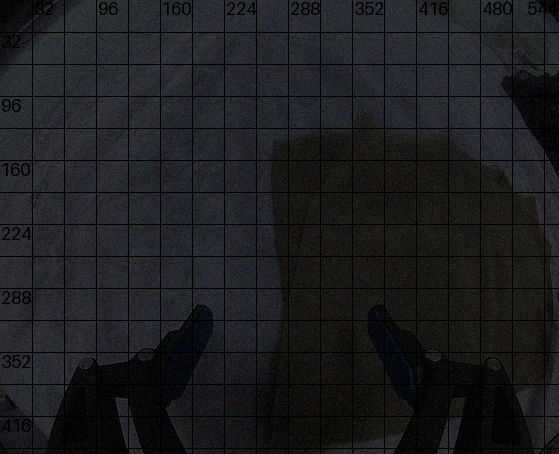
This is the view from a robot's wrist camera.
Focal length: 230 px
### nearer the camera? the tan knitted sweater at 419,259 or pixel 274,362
pixel 274,362

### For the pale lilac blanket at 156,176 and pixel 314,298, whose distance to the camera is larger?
the pale lilac blanket at 156,176

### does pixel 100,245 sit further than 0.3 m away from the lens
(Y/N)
N

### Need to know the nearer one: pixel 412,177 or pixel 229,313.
pixel 229,313

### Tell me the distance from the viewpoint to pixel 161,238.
0.182 m

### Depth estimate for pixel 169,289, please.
0.172 m

